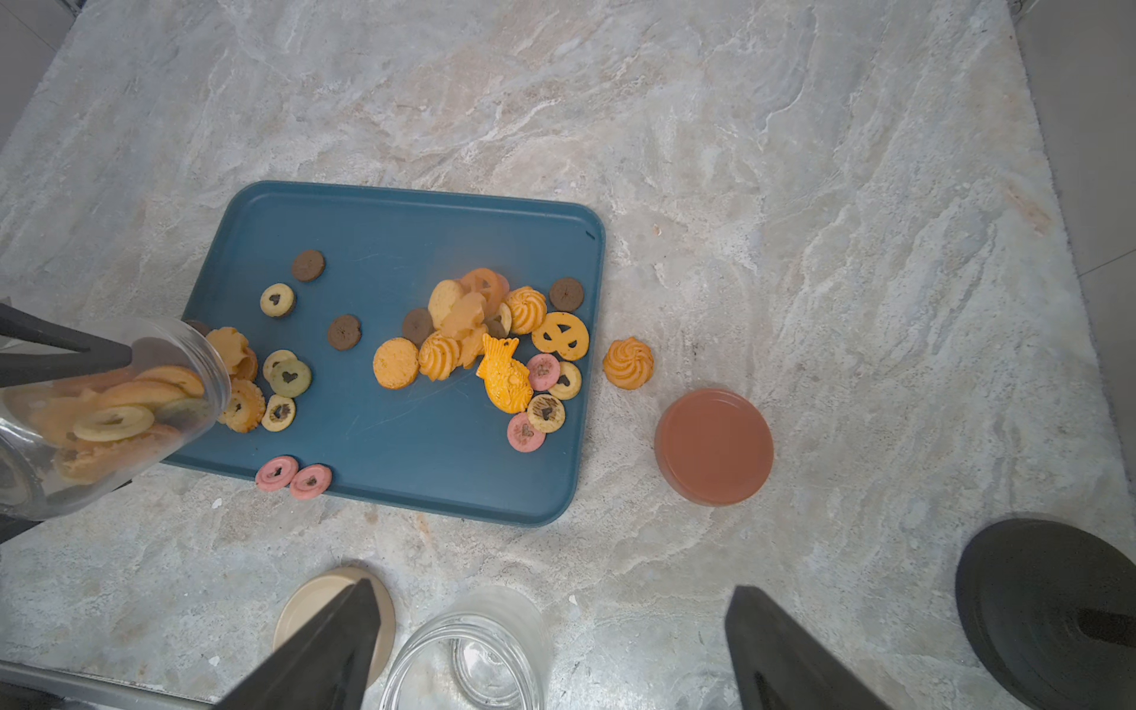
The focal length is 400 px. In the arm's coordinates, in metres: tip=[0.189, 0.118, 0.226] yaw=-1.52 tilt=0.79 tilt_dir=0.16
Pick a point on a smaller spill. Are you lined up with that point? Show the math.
Smaller spill: at (290, 379)
Going straight down, the gripper lands at: (582, 547)
Error right in the image ≈ -0.253 m
Error up in the image ≈ 0.125 m
Image right, in the arm's axes = (cos(yaw), sin(yaw)) = (cos(-1.52), sin(-1.52)) = (0.051, -0.999)
Image up, in the arm's axes = (-sin(yaw), cos(yaw)) = (0.999, 0.051)
Move = error right * image right + error up * image up = -0.253 * (0.051, -0.999) + 0.125 * (0.999, 0.051) = (0.112, 0.259) m
Target = tip + move = (0.189, 0.118) + (0.112, 0.259) = (0.301, 0.377) m
Length of the move = sqrt(0.112^2 + 0.259^2) = 0.282 m
Lined up (within 0.02 m)? 0.282 >= 0.02, so no
